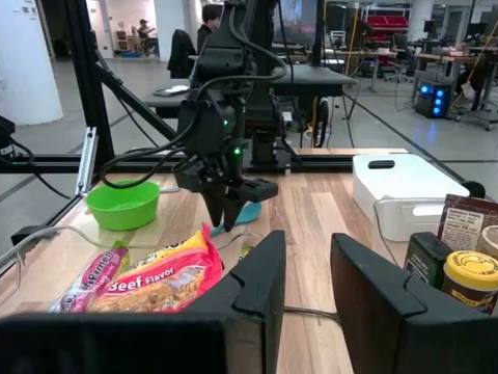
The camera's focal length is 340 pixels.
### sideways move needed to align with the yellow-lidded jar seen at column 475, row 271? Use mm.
It's 166 mm right.

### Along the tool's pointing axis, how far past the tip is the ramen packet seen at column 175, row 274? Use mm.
Approximately 140 mm.

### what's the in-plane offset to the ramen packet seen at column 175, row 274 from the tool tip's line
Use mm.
Move 95 mm left and 108 mm down to align with the ramen packet seen at column 175, row 274.

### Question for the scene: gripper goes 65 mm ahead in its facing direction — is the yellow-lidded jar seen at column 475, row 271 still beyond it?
Yes.

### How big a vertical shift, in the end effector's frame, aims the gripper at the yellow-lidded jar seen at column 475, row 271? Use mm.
119 mm down.

